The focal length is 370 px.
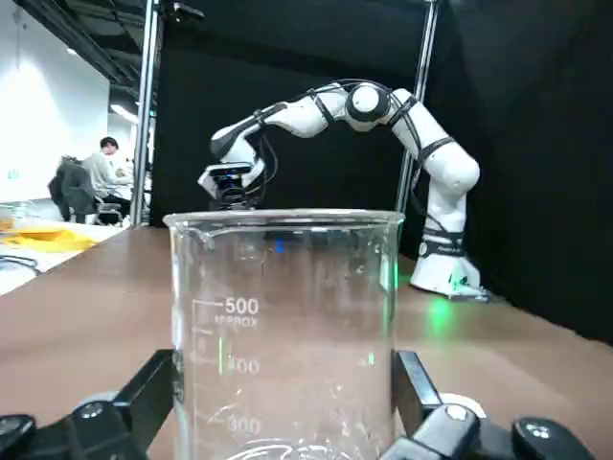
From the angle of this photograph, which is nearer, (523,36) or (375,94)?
(375,94)

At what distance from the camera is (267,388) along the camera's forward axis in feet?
0.381

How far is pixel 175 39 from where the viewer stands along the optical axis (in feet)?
4.811

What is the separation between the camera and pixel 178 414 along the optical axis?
127mm

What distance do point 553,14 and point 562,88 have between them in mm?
227

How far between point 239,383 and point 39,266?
919 mm

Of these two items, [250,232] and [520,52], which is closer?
[250,232]

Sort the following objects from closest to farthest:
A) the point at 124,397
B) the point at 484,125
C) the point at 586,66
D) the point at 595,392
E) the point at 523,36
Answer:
the point at 124,397 → the point at 595,392 → the point at 586,66 → the point at 523,36 → the point at 484,125

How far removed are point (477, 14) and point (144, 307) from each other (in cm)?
147.3

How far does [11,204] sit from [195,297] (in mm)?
1326

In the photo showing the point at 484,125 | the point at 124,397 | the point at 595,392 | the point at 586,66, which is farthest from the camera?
the point at 484,125

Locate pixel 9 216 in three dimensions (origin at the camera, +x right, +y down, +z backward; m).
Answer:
(-0.877, -0.056, -1.080)

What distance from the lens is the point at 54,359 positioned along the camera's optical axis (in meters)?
0.464

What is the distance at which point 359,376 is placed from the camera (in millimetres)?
123

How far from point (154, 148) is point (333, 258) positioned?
159.4 centimetres

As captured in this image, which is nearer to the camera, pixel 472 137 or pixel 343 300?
pixel 343 300

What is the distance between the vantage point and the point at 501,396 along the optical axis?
0.521m

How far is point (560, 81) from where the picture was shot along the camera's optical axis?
0.984 meters

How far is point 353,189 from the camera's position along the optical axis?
5.701 feet

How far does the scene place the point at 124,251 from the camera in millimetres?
1080

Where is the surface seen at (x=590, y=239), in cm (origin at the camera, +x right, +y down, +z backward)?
(66.7, 0.9, -86.9)

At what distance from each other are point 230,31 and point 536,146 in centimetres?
121.2

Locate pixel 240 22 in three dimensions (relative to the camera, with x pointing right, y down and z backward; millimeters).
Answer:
(-273, -865, -1500)
